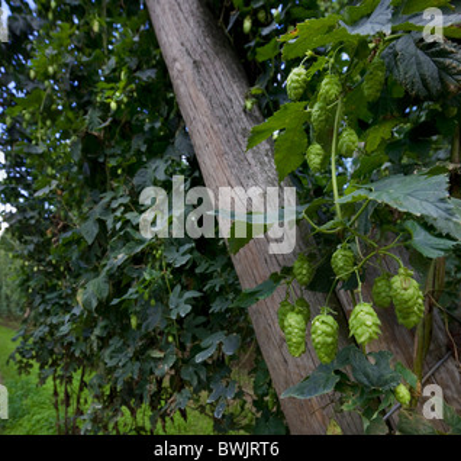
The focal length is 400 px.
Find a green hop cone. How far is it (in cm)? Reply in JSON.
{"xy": [406, 297], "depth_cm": 32.3}
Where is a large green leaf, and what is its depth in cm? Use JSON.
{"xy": [409, 194], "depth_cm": 32.0}
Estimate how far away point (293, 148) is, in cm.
39.9
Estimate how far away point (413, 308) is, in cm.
32.3
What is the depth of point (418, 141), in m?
0.428
